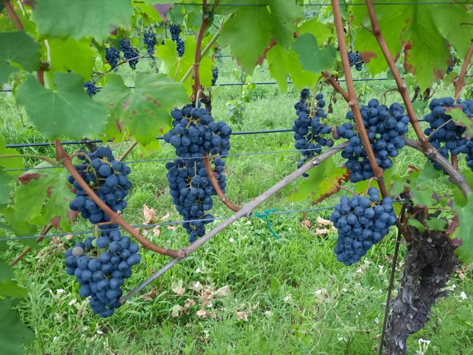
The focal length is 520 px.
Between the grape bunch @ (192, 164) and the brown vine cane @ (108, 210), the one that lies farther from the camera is the grape bunch.
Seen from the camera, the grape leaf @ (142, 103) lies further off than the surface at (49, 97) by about 104 mm.
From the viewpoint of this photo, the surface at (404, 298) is 996 mm away.
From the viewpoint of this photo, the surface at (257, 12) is 742 mm away.
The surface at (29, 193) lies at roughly 758 mm from the camera.
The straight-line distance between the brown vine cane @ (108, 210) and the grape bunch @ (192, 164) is 153 mm.
